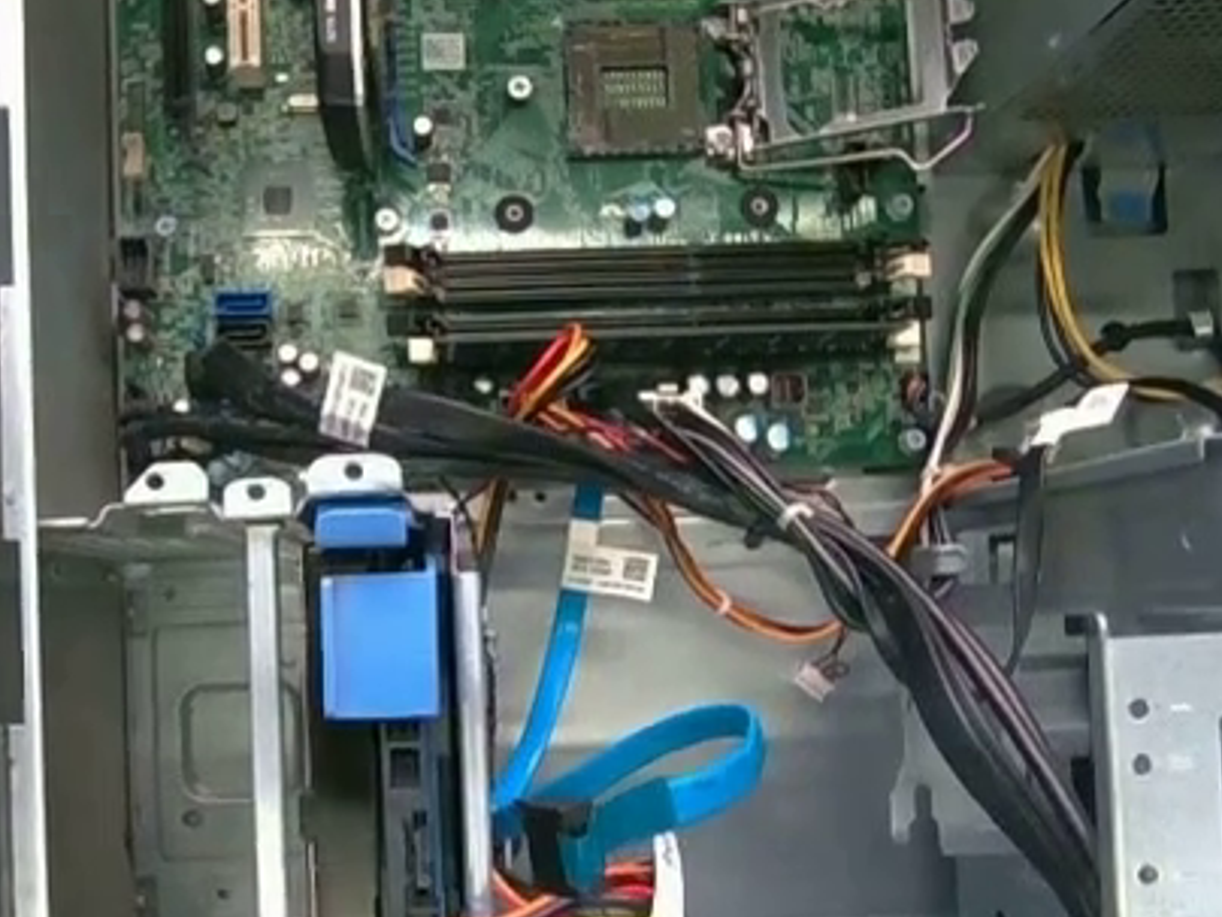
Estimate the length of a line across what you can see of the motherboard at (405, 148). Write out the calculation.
Actual span ≈ 24.3 cm
Opposite edges: (116, 148), (933, 148)
Span in pixels = 933 − 116 = 817 px
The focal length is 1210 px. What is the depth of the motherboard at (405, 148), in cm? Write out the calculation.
Distance = focal length × actual span ÷ span in pixels = 1210 × 24.3 ÷ 817 = 36.0 cm
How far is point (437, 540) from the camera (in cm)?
23.1
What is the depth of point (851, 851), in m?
0.377
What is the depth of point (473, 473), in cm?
30.0
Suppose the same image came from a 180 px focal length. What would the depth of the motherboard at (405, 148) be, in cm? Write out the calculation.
Distance = focal length × actual span ÷ span in pixels = 180 × 24.3 ÷ 817 = 5.4 cm
